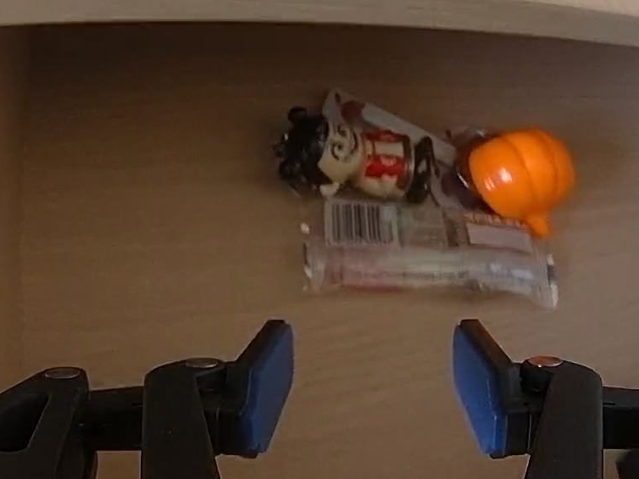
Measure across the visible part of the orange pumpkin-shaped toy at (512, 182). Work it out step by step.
Actual span: about 4.3 cm
Endpoints: (496, 213), (541, 131)
Span in pixels = sqrt((541 - 496)^2 + (213 - 131)^2) = 94 px
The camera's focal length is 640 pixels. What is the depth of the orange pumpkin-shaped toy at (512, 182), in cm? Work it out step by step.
Distance from the camera = focal length * actual span / span in pixels = 640 * 4.3 / 94 = 29.3 cm
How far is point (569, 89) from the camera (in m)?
0.363
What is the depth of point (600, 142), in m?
0.350
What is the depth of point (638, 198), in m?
0.340
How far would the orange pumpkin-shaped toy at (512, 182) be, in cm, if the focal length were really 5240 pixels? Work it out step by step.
Distance from the camera = focal length * actual span / span in pixels = 5240 * 4.3 / 94 = 239.7 cm
